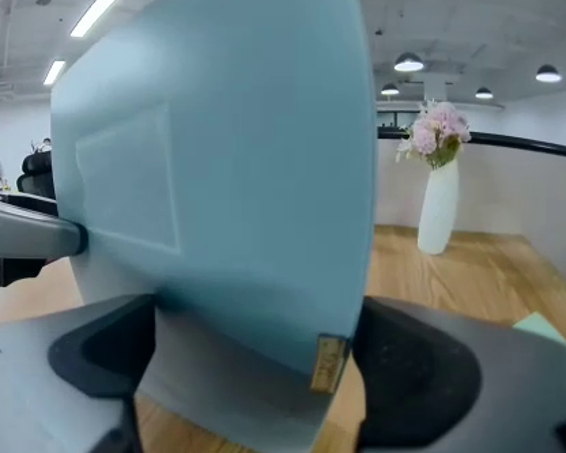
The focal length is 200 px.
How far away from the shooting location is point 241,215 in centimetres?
7.0

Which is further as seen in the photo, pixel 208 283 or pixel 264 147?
pixel 208 283

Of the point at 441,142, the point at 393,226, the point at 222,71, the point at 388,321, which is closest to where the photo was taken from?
the point at 222,71

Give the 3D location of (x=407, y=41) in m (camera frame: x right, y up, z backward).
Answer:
(2.656, 3.519, -2.865)

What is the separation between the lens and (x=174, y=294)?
92mm

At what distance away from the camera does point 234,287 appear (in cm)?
7.9

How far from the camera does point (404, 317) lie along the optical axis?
7.6 centimetres

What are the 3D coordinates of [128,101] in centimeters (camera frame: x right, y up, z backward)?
(-7.1, 5.7, -6.8)

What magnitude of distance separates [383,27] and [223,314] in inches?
188.77

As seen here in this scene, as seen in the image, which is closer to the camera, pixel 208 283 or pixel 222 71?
pixel 222 71

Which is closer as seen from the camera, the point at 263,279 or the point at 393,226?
the point at 263,279

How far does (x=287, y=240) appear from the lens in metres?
0.070

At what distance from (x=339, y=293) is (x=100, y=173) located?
0.436 ft

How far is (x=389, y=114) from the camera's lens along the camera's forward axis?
4.823 meters

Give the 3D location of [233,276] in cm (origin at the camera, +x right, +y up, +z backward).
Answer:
(-1.9, -2.0, -7.8)

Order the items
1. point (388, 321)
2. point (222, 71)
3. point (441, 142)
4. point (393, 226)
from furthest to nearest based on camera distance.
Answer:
point (393, 226) > point (441, 142) > point (388, 321) > point (222, 71)

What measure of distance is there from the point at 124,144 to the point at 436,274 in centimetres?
48.5

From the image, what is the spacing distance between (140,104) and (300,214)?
83 mm

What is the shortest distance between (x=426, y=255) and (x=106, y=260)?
527mm

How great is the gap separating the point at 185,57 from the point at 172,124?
1.06 inches

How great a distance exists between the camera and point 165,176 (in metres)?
0.074

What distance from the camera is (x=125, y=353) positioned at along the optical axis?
0.218 ft

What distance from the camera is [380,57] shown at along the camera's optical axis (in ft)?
11.089
